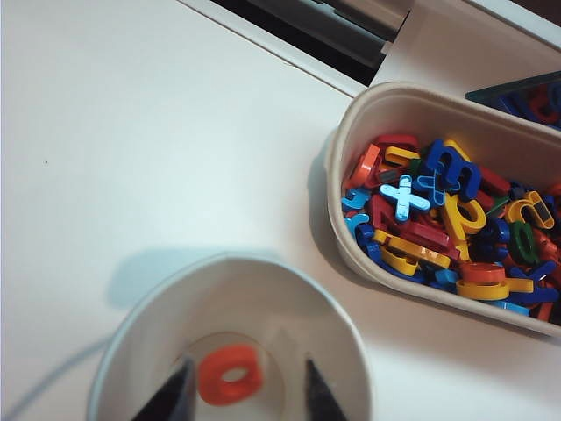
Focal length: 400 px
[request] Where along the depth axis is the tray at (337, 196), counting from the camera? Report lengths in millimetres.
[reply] About 177 millimeters.
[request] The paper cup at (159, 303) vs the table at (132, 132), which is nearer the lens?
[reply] The paper cup.
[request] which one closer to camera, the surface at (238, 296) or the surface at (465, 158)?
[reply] The surface at (238, 296).
